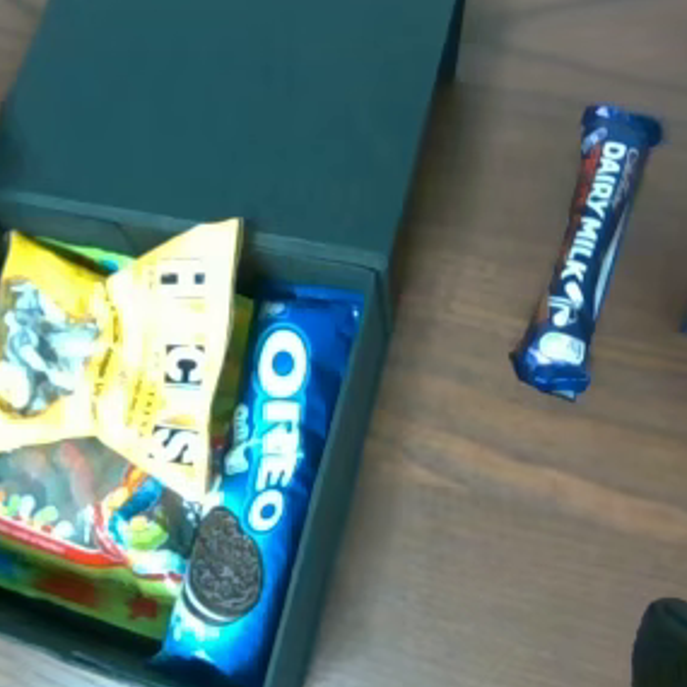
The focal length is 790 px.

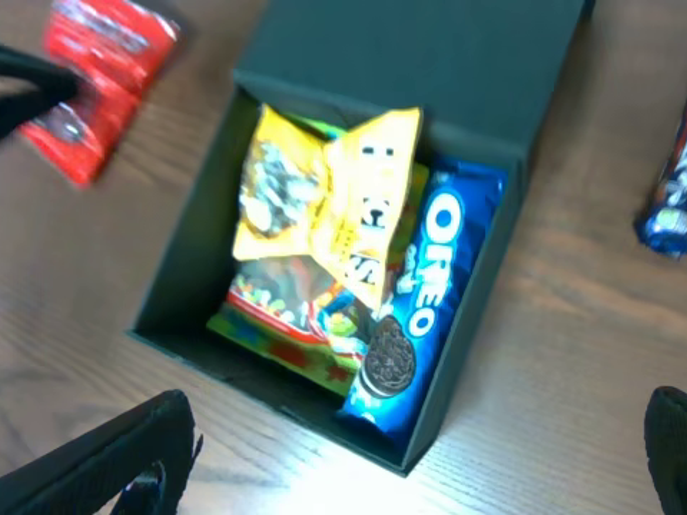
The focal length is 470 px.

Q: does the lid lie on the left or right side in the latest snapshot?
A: right
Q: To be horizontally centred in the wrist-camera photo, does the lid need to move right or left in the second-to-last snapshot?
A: right
